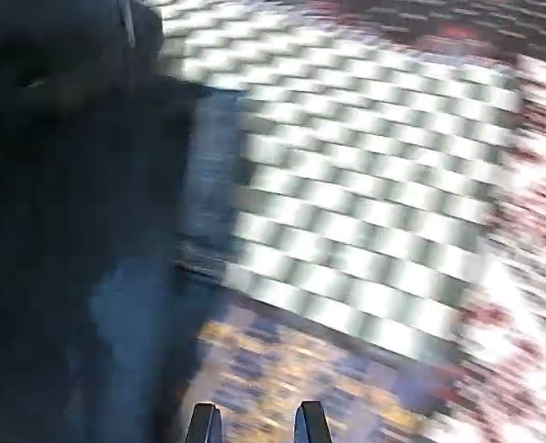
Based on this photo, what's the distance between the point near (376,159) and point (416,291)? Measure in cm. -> 8.3
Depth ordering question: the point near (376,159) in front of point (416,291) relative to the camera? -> no
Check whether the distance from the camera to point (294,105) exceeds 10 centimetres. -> yes
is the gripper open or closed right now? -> open
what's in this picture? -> a blurry view of patterned fabrics, including a green and white checkered one, with something dark blue, maybe denim, on the left and two dark gripper tips at the bottom.
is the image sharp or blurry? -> pretty blurry, looks like motion blur
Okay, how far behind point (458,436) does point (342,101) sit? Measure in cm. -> 11.4
